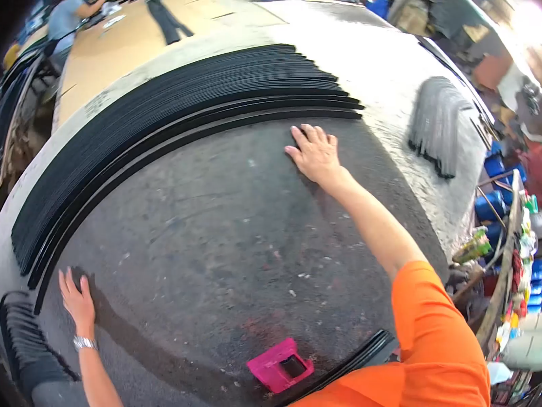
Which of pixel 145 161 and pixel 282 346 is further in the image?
pixel 145 161

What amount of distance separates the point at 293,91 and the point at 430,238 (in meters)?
0.577

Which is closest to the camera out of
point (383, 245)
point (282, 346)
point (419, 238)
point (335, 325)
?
point (383, 245)

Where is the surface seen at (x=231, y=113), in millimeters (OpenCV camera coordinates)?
(-98, -218, 466)

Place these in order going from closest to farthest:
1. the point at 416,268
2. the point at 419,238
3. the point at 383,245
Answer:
the point at 416,268 < the point at 383,245 < the point at 419,238

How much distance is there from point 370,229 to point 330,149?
8.17 inches

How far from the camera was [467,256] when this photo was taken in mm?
1209

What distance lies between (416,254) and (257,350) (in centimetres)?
36.5

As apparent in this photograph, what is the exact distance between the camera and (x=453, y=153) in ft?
2.265

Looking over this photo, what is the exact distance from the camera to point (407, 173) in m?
0.619

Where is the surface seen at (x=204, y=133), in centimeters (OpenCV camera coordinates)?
(-15.9, -16.7, 46.0)

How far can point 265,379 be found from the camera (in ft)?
1.015

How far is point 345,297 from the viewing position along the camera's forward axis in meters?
0.411

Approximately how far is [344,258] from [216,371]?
0.385 metres

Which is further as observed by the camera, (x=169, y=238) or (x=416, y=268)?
(x=169, y=238)

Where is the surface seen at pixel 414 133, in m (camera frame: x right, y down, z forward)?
(0.567, -0.286, 0.654)

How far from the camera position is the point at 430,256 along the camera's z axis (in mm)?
470

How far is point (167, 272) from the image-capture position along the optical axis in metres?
0.384

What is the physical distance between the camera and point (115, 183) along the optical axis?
0.400 m

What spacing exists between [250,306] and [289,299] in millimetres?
82

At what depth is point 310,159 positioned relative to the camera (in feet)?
1.411

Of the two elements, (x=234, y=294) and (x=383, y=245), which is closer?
(x=383, y=245)

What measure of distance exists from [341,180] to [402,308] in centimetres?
25.8
